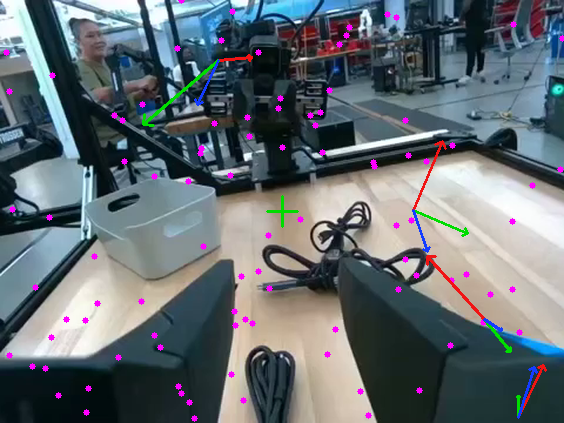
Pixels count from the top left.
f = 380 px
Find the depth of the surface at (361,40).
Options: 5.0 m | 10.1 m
5.0 m
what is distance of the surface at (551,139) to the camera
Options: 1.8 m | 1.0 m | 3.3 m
3.3 m
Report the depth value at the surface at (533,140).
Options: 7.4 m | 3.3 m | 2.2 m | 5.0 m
3.3 m
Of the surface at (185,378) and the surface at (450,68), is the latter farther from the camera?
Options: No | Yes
Yes
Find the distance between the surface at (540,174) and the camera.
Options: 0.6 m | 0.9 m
0.6 m
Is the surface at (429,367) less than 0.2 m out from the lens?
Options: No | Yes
Yes
